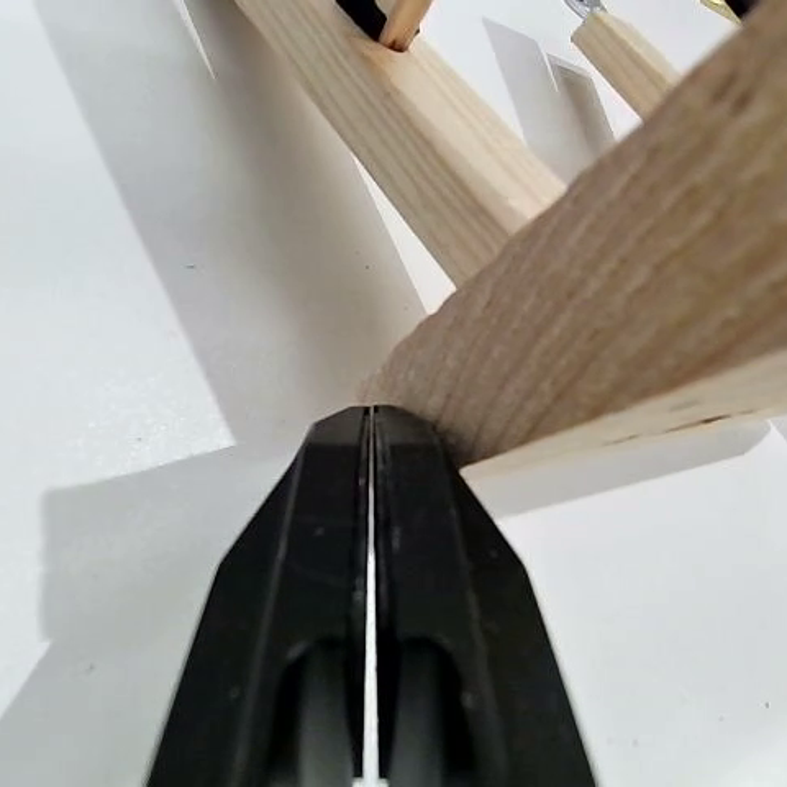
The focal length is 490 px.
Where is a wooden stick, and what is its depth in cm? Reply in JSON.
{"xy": [466, 184], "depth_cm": 11.2}
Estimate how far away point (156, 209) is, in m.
0.13
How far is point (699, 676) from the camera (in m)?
0.16
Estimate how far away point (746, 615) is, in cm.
17.9
